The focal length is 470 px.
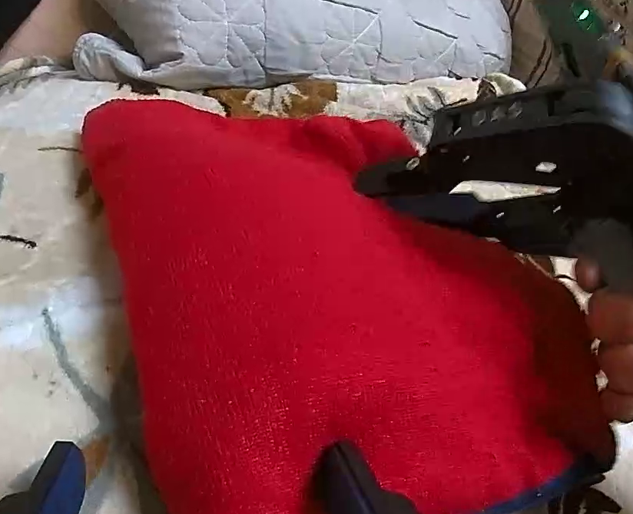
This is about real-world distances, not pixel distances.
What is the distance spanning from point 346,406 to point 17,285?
0.154 meters

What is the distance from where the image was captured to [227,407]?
0.369ft

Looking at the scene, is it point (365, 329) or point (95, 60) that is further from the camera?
point (95, 60)

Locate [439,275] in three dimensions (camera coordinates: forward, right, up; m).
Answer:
(0.162, 0.043, -0.006)

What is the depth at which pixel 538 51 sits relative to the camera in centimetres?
59.0

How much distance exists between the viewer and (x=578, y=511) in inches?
5.53

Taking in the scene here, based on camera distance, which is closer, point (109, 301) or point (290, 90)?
point (109, 301)

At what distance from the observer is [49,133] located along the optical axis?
0.923ft

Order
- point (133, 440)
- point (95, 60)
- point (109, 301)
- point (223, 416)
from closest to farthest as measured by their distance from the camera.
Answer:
point (223, 416)
point (133, 440)
point (109, 301)
point (95, 60)

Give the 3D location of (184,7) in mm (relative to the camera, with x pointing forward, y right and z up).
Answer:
(323, -89, 199)

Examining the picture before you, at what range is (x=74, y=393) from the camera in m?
0.150

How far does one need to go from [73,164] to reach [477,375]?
0.251m

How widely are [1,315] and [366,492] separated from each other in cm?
16.1

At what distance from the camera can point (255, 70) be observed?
37.2cm

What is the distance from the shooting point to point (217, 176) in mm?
170

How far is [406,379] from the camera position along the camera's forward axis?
128mm

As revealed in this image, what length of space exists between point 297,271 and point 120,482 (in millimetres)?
89

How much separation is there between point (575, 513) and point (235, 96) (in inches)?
13.97

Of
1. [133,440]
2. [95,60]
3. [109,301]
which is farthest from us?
[95,60]

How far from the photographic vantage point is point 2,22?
34.0 centimetres

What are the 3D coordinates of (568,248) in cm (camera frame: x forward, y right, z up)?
(16.0, 9.6, 0.6)

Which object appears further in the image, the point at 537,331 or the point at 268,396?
the point at 537,331

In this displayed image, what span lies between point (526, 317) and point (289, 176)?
10.1 centimetres
